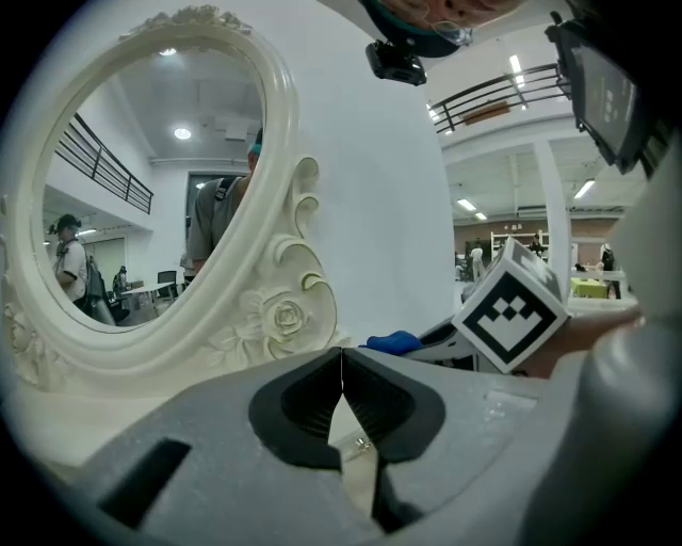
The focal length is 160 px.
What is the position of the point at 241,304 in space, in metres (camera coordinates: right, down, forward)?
(-0.117, 0.040, 0.171)

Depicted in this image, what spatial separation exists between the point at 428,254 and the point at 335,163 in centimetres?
38.0

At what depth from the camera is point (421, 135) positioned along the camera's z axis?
475mm

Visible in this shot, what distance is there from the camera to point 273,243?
187 millimetres

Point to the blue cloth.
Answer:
[393,342]

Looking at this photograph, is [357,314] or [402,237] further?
[402,237]

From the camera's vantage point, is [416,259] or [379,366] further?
[416,259]

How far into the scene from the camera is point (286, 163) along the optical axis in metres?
0.185

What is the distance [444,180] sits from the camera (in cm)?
59.6

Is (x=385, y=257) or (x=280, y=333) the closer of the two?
(x=280, y=333)

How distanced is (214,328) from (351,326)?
200 mm

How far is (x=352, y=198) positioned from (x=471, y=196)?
14.896 feet

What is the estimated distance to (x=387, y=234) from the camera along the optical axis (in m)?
0.324

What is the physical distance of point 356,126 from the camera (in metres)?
0.265

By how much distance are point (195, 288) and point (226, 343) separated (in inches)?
2.98

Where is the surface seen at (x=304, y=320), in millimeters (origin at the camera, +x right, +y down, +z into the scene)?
(-49, 68, 210)

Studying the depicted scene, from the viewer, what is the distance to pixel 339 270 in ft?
0.813

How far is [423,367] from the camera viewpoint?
72 mm
